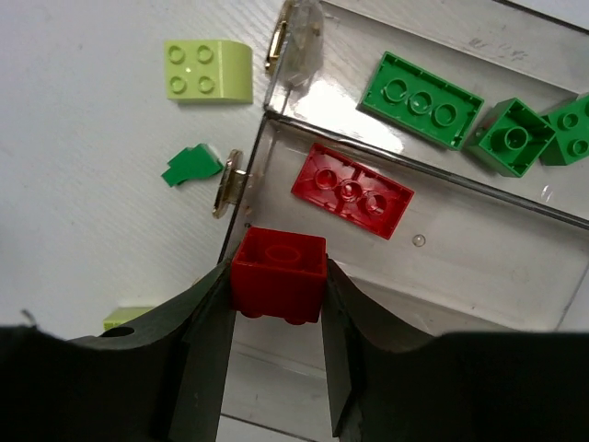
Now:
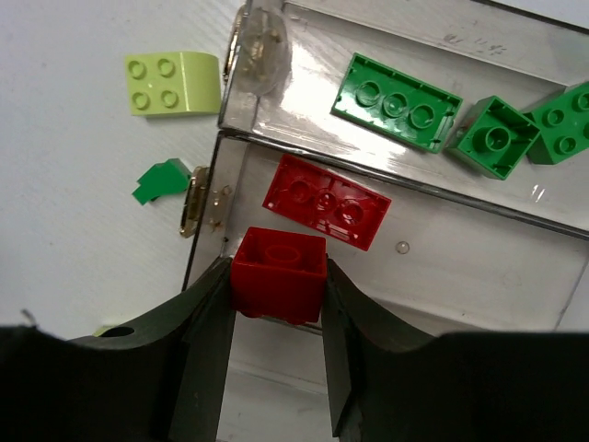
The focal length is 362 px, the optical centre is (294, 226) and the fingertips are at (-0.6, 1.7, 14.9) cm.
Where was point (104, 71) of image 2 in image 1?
[140, 55]
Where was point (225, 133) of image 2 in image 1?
[268, 116]
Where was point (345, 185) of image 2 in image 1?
[370, 176]
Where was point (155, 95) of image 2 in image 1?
[193, 80]
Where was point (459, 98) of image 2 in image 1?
[481, 99]
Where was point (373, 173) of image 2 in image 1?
[404, 161]
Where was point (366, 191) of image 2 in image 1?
[391, 182]
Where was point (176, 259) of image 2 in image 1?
[197, 243]
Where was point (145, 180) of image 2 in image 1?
[175, 162]
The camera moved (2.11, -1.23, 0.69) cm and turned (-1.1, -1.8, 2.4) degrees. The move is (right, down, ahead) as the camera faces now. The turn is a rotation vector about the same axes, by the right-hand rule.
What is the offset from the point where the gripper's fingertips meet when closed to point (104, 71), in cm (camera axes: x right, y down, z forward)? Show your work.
Same point in image 1: (140, 55)
Lens distortion: small
With the camera's turn undone = (140, 55) rotated by (1.1, 1.8, -2.4) degrees = (145, 55)
Shift in x = 145 − 104 = 41 px
Pixels from centre = 145 − 294 = -149 px
Depth = (focal length × move right − pixels from centre × move ahead) ÷ shift = (362 × 2.11 − (-149) × 0.69) ÷ 41 = (763.82 − (-102.81)) ÷ 41 = 866.63 ÷ 41 = 21.1 cm
Right of the camera ≈ -11.3 cm
Down from the camera ≈ -9.2 cm
From the fingertips = (right, down, depth) − fingertips = (-11.3, -9.2, 21.1) − (-0.6, 1.7, 14.9) = (-10.7, -10.9, 6.2) cm
Between the fingers? no
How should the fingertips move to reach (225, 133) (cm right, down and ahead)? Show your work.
Same point in image 1: (268, 116)
Lens distortion: small
With the camera's turn undone = (268, 116) rotated by (1.1, 1.8, -2.4) degrees = (275, 110)
Shift in x = 275 − 225 = 50 px
Pixels from centre = 275 − 294 = -19 px
Depth = (focal length × move right − pixels from centre × move ahead) ÷ shift = (362 × 2.11 − (-19) × 0.69) ÷ 50 = (763.82 − (-13.11)) ÷ 50 = 776.93 ÷ 50 = 15.5 cm
Right of the camera = (x − centre x) × depth ÷ focal length = (225 − 294) × 15.5 ÷ 362 = -3.0 cm
Down from the camera = (y − centre y) × depth ÷ focal length = (133 − 226) × 15.5 ÷ 362 = -4.0 cm
From the fingertips = (right, down, depth) − fingertips = (-3.0, -4.0, 15.5) − (-0.6, 1.7, 14.9) = (-2.4, -5.7, 0.6) cm
Between the fingers? no
